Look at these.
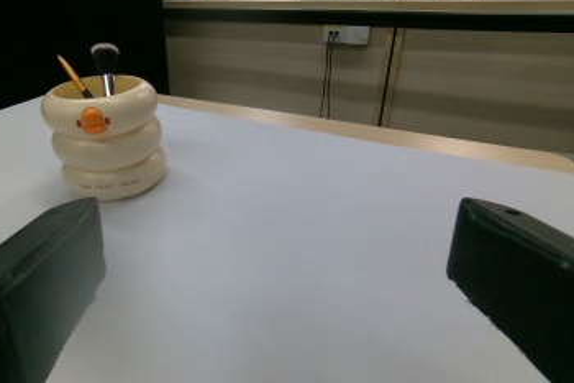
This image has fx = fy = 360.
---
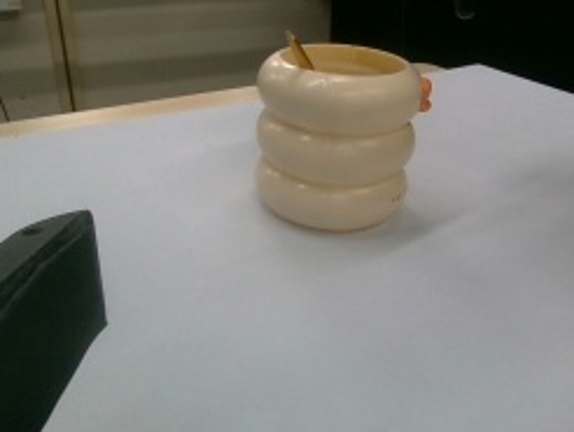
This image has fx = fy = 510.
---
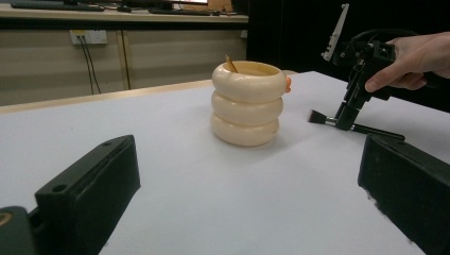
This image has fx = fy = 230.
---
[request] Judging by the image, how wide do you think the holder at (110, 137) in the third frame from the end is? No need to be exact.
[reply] It measures about 0.10 m.
